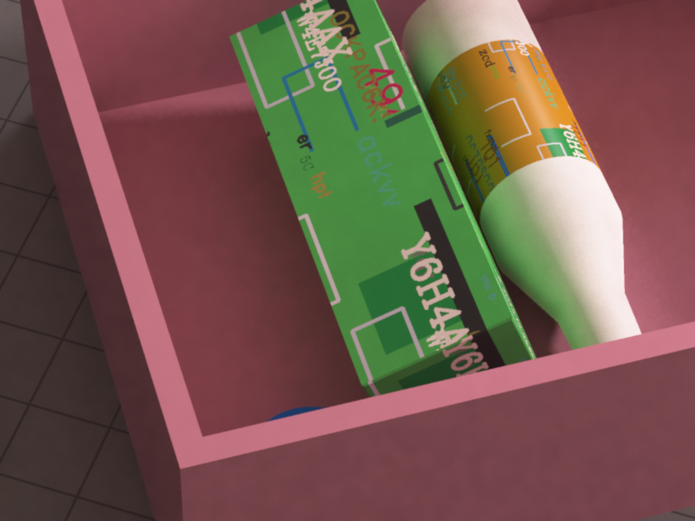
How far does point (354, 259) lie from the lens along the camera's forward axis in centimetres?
99.4

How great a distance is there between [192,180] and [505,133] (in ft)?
0.509

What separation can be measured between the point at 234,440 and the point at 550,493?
0.507 ft

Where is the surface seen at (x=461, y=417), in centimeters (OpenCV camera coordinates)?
(4.4, 6.0, 90.7)

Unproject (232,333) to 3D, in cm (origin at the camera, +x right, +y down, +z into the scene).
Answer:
(-5.2, 3.3, 106.3)

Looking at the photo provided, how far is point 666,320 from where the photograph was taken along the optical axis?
107.4 centimetres

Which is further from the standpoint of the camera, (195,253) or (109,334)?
(195,253)

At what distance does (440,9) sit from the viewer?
111.6 centimetres

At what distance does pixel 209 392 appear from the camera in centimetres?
104.3

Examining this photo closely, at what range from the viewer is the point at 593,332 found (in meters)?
1.015

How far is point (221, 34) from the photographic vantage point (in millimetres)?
1130

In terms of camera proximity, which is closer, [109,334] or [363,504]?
[363,504]

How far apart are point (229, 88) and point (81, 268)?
0.132m

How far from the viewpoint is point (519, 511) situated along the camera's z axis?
0.974m

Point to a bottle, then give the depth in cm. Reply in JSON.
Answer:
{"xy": [523, 162], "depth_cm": 105.4}

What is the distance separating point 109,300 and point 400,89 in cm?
15.9

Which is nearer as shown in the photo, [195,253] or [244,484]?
[244,484]

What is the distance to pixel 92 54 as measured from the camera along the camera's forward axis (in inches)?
43.85
